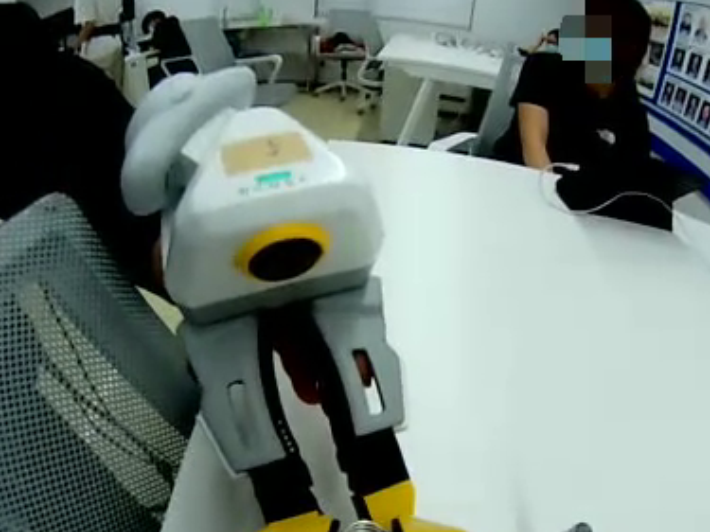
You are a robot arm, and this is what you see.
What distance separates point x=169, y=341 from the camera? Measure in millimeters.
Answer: It's about 238 mm away.
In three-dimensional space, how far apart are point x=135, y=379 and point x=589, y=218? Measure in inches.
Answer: It comes to 22.1 in.
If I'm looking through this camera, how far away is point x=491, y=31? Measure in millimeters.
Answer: That's 3463 mm.
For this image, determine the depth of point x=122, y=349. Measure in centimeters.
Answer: Estimated at 20.9 cm.
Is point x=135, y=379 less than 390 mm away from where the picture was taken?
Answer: Yes.
